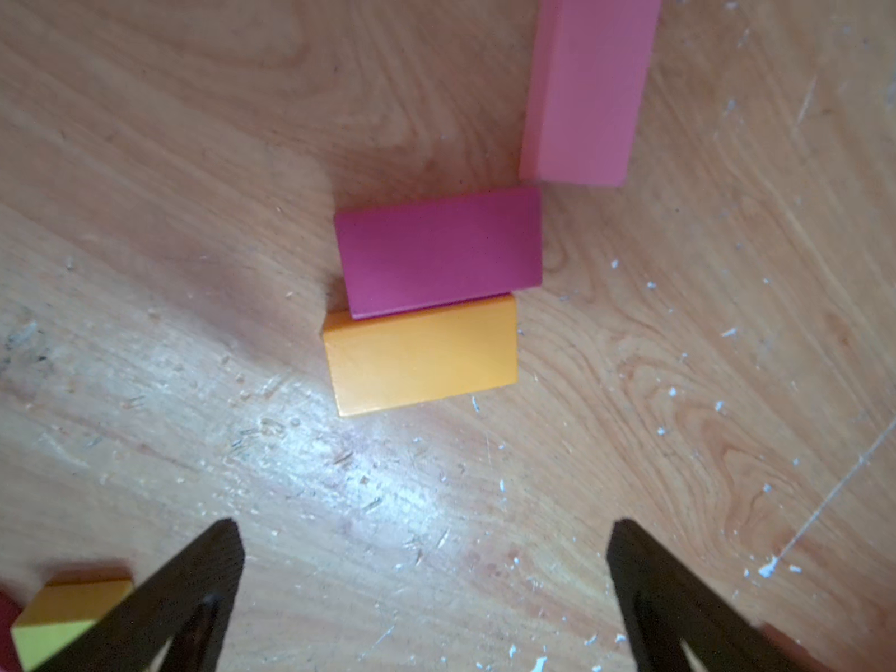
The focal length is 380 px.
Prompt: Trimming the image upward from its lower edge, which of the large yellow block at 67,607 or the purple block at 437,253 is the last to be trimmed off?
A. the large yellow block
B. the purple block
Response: B. the purple block

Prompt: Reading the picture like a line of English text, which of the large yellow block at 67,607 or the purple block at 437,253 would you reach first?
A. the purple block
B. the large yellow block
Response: B. the large yellow block

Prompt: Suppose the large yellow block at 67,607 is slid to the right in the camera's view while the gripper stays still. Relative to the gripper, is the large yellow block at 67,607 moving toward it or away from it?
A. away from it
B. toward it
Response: B. toward it

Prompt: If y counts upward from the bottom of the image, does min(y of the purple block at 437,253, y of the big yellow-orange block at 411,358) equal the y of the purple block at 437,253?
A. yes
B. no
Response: B. no

